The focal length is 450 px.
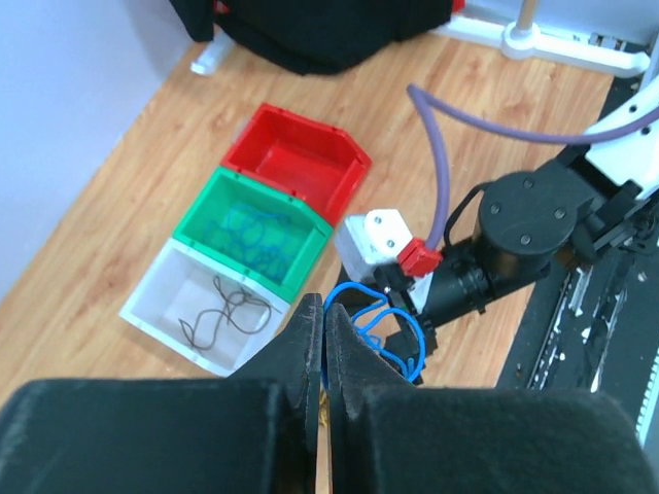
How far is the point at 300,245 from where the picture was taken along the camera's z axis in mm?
650

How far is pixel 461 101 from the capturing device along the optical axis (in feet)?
2.328

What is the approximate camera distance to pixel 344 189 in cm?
63.0

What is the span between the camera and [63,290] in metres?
0.675

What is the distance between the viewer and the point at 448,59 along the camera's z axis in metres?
0.743

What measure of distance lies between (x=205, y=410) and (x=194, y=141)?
0.771 metres

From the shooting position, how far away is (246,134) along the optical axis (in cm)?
64.3

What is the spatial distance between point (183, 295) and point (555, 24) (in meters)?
0.780

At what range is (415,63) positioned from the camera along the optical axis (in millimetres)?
749

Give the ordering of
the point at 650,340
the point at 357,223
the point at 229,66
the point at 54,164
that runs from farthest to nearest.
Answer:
the point at 229,66
the point at 54,164
the point at 650,340
the point at 357,223

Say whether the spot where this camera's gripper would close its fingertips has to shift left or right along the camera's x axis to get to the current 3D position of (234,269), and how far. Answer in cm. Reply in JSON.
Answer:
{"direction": "left", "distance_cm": 11.9}

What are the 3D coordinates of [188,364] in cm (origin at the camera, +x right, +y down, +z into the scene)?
(-19.4, 16.2, 60.8)

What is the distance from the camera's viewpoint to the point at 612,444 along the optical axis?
0.032 meters

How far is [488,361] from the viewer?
0.560 metres

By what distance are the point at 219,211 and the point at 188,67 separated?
1.084 ft

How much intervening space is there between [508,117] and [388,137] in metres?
0.185

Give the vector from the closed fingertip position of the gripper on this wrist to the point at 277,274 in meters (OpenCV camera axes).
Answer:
(-0.073, 0.019, 0.488)

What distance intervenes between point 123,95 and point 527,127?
655mm

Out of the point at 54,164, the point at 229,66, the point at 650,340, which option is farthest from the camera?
the point at 229,66

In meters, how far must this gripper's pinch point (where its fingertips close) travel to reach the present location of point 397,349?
0.173

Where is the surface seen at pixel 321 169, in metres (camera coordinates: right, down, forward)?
(-0.013, -0.121, 0.694)

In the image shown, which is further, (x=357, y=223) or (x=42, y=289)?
(x=42, y=289)

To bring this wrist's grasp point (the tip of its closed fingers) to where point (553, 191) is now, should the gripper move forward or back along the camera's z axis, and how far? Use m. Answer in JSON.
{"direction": "forward", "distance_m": 0.133}

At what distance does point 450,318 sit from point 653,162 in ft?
0.587

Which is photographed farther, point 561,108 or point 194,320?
point 561,108

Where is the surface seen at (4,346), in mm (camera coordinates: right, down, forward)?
(-487, 149, 652)

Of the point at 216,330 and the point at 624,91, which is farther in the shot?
the point at 624,91
